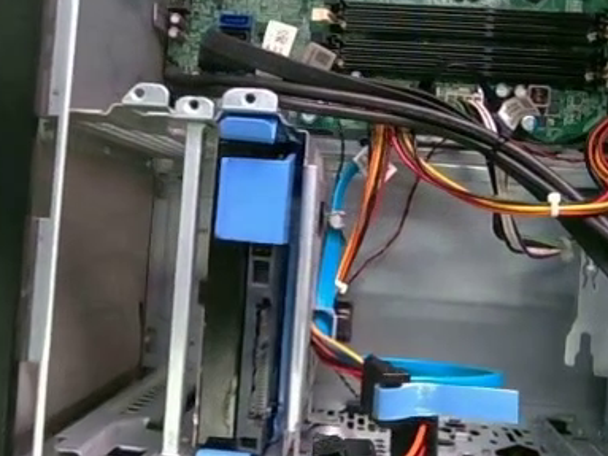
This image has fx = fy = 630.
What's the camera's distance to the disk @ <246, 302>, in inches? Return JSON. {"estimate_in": 8.0}
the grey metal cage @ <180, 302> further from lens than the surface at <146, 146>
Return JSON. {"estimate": false}
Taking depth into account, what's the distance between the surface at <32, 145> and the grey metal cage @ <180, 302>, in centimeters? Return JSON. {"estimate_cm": 6.6}
